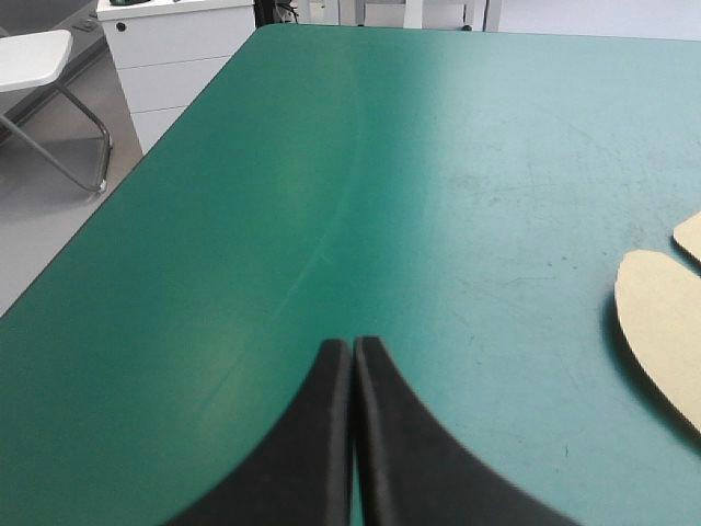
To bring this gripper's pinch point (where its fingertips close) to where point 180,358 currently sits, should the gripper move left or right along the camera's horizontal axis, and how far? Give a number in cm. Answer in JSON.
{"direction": "left", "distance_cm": 9.8}

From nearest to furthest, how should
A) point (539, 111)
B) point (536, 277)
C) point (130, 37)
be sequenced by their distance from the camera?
point (536, 277) < point (539, 111) < point (130, 37)

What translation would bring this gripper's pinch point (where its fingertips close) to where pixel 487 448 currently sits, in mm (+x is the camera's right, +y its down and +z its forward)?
(69, 74, 151)

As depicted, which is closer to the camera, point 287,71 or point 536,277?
point 536,277

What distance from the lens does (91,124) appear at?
2.01m

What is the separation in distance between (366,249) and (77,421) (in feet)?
0.67

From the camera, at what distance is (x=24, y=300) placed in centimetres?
35.4

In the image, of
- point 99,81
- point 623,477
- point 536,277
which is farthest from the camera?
point 99,81

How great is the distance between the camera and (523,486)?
257mm

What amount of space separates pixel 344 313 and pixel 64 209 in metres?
1.55

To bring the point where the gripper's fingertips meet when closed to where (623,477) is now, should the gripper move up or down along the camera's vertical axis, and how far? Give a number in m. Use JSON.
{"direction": "down", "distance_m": 0.083}

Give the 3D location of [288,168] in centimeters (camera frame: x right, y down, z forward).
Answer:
(-4.9, -5.8, 46.5)

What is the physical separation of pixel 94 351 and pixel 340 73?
0.40 m

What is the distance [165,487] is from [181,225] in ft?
0.66

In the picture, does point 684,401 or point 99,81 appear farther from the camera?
point 99,81

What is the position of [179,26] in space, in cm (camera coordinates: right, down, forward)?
(-41.3, -51.7, 134.9)

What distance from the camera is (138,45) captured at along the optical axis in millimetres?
1358

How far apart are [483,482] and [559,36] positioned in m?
0.70

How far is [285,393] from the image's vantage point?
0.972 ft

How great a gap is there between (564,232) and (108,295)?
0.32m

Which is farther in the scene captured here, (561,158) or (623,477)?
(561,158)

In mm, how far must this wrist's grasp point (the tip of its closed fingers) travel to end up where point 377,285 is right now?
238

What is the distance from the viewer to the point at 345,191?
43.7 cm

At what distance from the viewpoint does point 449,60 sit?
0.62 m

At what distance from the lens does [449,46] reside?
655mm

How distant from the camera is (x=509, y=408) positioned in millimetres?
287

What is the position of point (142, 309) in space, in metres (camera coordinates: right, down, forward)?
(-0.129, 0.047, 0.346)
